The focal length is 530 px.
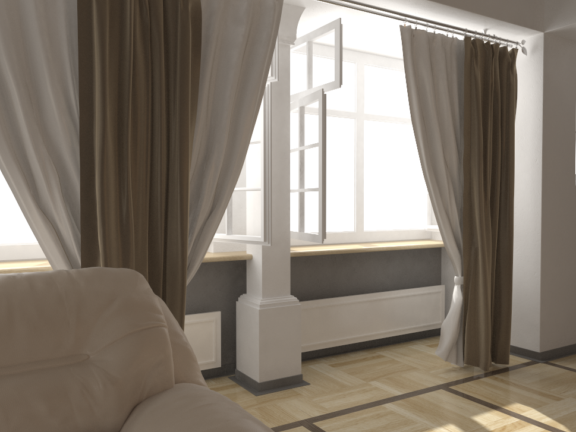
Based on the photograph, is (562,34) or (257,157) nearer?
(257,157)

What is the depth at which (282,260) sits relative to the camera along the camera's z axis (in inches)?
127

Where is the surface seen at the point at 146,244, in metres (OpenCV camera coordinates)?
(-0.64, 0.13, 2.38)

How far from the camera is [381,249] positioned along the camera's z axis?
3.81m

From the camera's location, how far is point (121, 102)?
2275 millimetres

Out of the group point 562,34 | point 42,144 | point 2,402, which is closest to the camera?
point 2,402

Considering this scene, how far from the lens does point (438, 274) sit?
4.48 meters

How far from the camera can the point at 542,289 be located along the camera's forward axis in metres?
3.74

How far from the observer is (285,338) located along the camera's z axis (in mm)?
3188

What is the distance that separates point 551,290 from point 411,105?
1.74m

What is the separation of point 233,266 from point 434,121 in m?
1.59

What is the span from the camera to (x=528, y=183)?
3802mm

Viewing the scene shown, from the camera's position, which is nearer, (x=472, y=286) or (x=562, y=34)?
(x=472, y=286)

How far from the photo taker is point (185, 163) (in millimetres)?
2390

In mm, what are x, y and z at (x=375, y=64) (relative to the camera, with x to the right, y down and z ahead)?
(694, -1204, 4202)

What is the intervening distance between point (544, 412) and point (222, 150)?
219cm

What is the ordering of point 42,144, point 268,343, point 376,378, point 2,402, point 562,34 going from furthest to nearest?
point 562,34 → point 376,378 → point 268,343 → point 42,144 → point 2,402

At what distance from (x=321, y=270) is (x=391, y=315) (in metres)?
0.70

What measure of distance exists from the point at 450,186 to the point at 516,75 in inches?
39.4

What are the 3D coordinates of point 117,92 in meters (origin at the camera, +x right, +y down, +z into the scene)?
(-0.74, -0.53, 2.27)

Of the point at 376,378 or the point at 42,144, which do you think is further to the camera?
the point at 376,378

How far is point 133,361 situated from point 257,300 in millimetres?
1632

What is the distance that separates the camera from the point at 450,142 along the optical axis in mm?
3459
